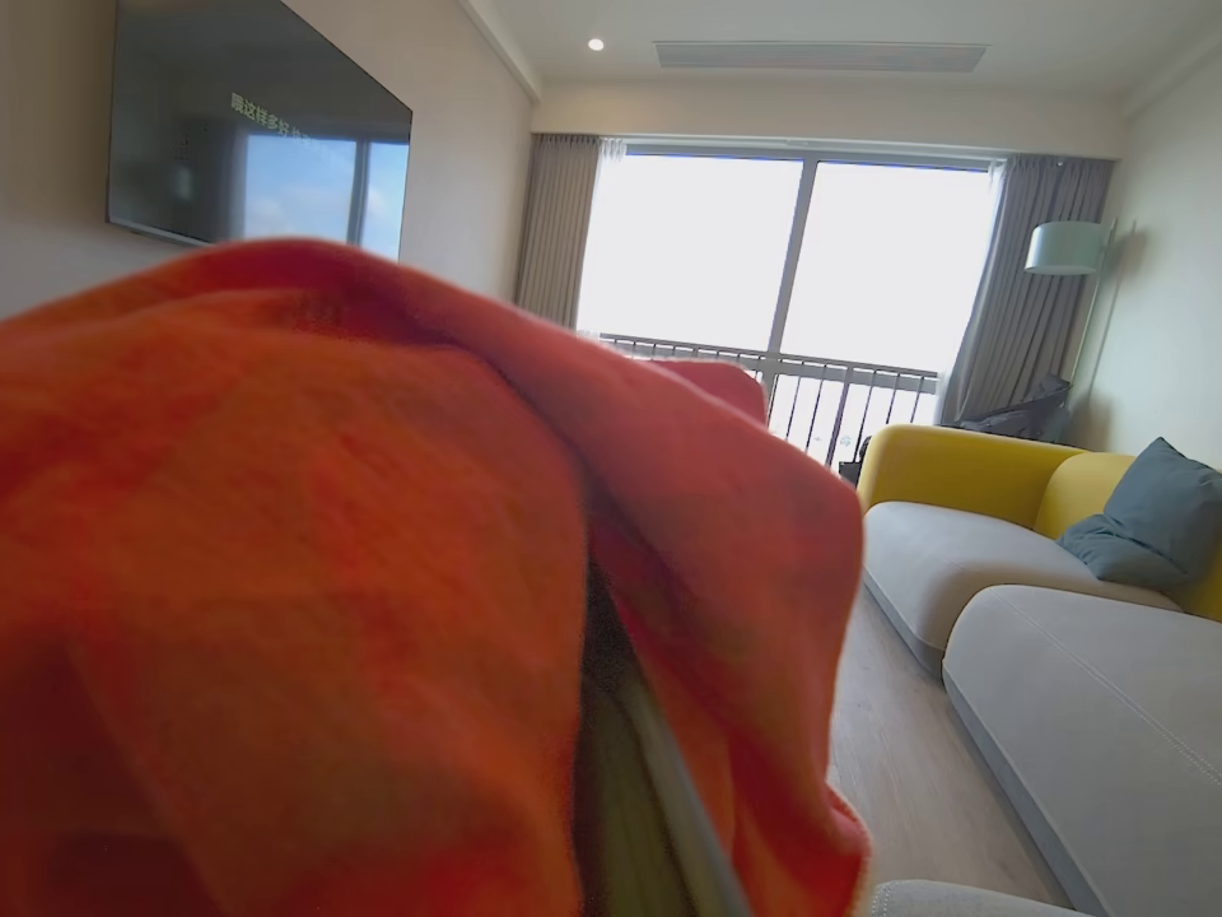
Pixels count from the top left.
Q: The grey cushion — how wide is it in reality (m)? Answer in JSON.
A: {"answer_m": 0.33}
